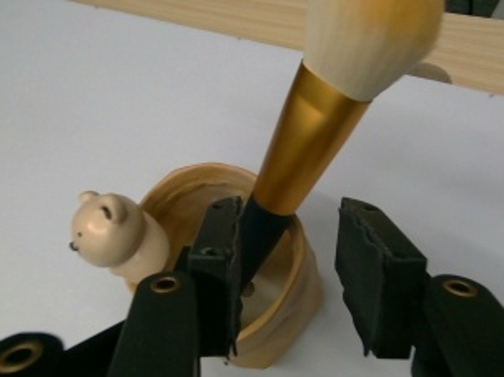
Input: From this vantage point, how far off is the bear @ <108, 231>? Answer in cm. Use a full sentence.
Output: The bear @ <108, 231> sits 12.2 cm from the camera.
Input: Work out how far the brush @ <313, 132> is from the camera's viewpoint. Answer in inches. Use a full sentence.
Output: The range from the camera to the brush @ <313, 132> is 3.9 in.
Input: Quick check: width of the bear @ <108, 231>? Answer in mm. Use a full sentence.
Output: Side to side, the width of the bear @ <108, 231> is about 25 mm.
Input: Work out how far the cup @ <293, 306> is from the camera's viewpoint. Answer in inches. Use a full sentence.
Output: From the lens, the cup @ <293, 306> is about 5.3 in away.
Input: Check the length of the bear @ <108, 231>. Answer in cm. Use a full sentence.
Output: The actual length of the bear @ <108, 231> is close to 3.9 cm.
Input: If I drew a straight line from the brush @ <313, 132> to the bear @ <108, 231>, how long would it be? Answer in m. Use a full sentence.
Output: The distance of the brush @ <313, 132> from the bear @ <108, 231> is about 0.075 m.
